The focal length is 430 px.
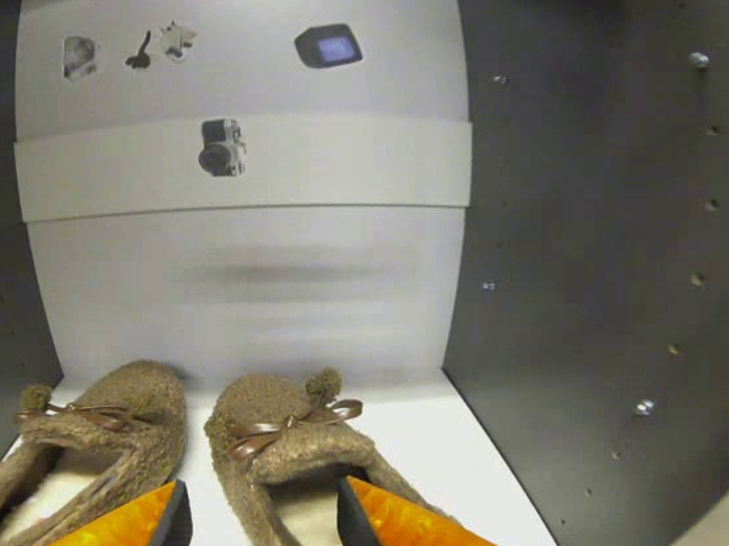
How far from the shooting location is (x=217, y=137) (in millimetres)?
277

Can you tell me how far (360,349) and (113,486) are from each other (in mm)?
242

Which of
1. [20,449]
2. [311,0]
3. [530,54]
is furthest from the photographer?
[311,0]

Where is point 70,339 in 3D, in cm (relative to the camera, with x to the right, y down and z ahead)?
(-24.6, 6.2, 29.8)

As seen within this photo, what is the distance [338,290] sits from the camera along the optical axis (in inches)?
13.13

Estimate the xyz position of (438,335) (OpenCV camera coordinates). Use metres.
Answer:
(0.066, 0.060, 0.369)

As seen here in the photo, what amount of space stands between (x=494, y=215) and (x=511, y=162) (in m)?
0.05

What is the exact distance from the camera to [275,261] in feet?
1.03

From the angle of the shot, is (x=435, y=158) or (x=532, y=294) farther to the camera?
(x=435, y=158)

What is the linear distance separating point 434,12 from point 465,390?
0.35 m

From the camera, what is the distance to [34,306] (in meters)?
0.27

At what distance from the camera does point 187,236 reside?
0.29 metres

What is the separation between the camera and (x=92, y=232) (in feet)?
0.90

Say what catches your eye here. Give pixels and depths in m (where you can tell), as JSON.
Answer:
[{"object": "white cabinet shelf", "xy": [470, 450], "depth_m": 0.274}, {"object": "white back panel", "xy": [247, 267], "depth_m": 0.312}, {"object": "white band", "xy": [326, 168]}]

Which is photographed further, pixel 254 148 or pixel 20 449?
pixel 254 148

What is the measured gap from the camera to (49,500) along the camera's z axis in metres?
0.13

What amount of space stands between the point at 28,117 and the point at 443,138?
12.51 inches

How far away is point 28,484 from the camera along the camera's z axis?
0.442ft
